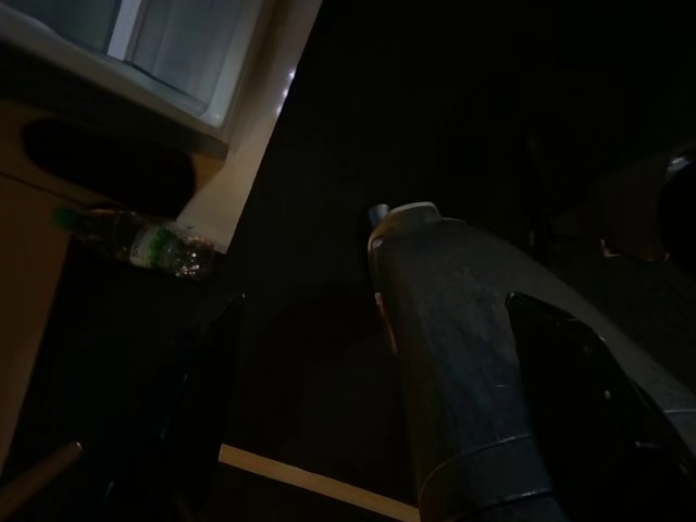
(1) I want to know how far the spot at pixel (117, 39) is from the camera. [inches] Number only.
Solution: 12.0
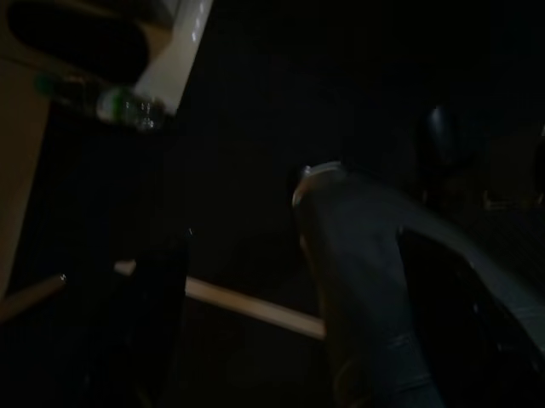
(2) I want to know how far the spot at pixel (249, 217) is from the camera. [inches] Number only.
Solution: 23.7
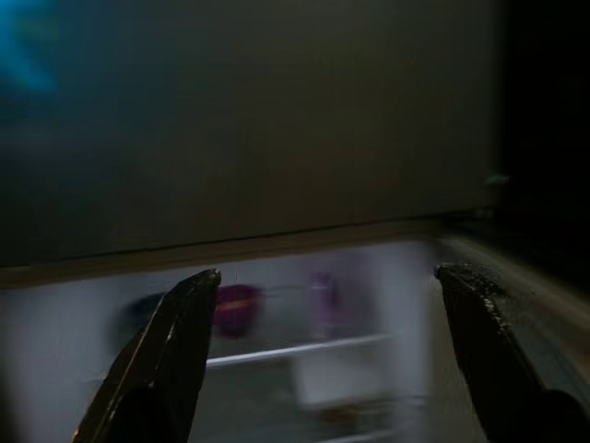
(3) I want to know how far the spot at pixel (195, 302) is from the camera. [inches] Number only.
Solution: 3.5
